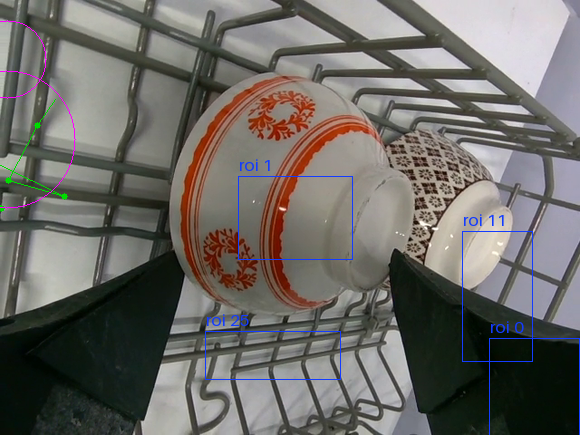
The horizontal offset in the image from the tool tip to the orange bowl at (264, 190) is 0.5 cm to the left.
